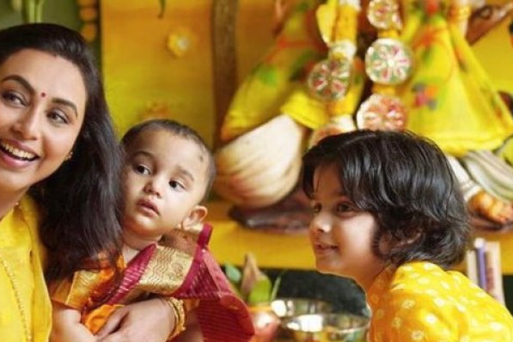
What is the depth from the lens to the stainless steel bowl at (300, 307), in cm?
329.7
